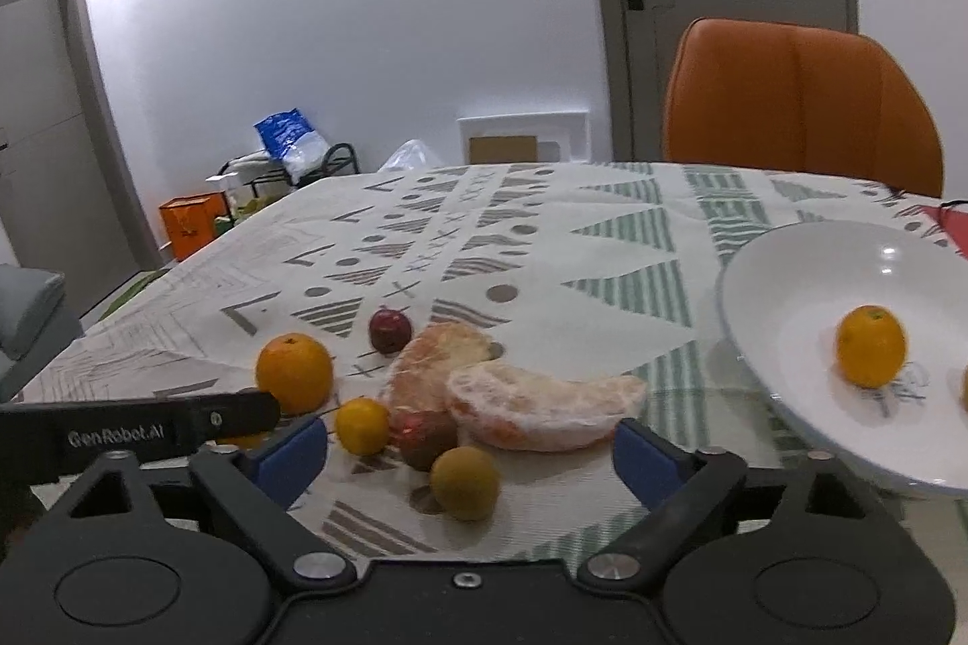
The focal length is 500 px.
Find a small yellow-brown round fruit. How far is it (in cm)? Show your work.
Location: (466, 481)
Endpoints: (430, 484), (499, 484)
Apparent size = 499 - 430 = 69 px
Real size: about 2.5 cm
Depth = focal length * real size / apparent size = 500 * 2.5 / 69 = 18.1 cm
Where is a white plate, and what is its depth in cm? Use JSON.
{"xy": [787, 290], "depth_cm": 23.4}
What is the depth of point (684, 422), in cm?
19.6
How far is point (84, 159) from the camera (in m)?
2.015
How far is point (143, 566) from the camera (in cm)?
4.8
